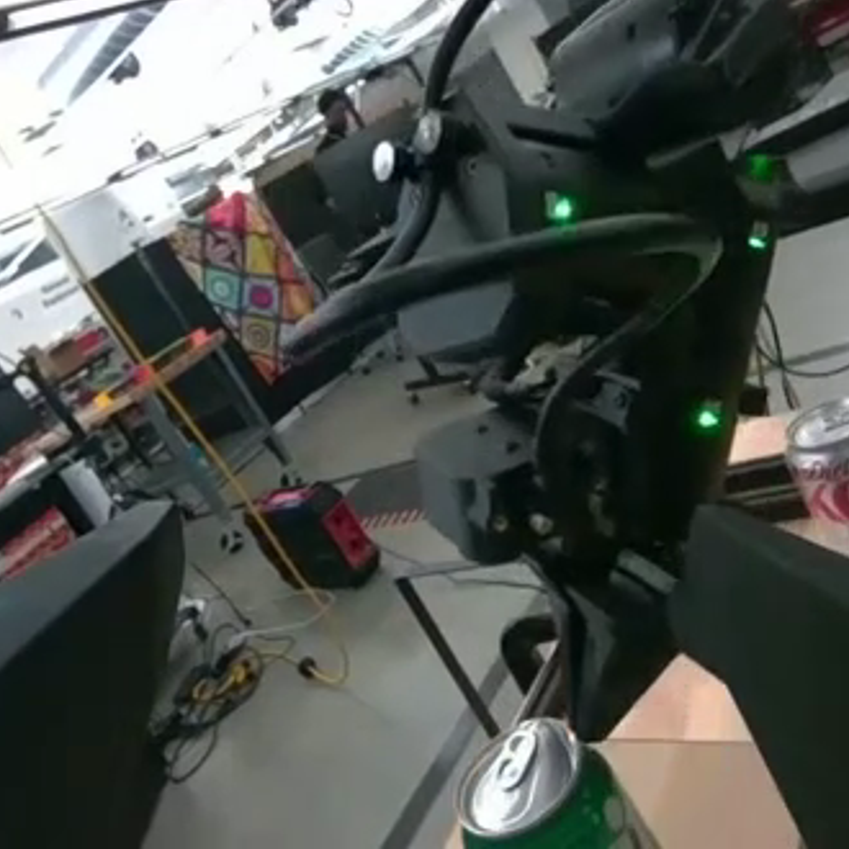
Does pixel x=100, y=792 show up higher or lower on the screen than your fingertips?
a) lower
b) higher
a

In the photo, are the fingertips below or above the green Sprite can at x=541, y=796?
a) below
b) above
b

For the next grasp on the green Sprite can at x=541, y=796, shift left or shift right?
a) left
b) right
b

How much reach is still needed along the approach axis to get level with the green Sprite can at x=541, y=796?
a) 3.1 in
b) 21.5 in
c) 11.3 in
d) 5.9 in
d

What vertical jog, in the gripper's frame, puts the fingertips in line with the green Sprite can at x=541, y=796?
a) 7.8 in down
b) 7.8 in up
a

